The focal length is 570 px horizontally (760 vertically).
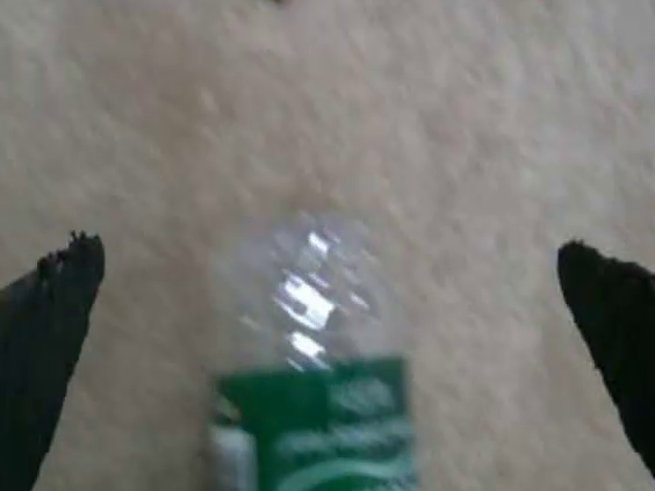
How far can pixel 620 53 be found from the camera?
0.395 m

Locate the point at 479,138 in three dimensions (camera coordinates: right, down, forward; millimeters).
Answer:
(80, -42, 307)

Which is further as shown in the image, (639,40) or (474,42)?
(639,40)

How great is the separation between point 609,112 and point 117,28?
1.005ft

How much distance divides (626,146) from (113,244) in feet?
1.070

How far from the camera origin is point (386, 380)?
0.175 meters

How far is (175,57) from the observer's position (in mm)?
225

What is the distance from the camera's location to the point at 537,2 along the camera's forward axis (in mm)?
357

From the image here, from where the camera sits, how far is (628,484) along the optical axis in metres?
0.316

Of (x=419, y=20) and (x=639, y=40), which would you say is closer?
(x=419, y=20)

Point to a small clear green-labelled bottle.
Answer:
(317, 433)

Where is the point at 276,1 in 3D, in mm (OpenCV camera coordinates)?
(-23, -83, 256)

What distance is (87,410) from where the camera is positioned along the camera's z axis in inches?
7.20

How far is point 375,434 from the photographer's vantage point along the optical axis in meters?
0.168

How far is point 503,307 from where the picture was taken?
11.51 inches

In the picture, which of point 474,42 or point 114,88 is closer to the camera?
point 114,88

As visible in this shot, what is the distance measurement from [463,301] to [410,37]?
0.104m
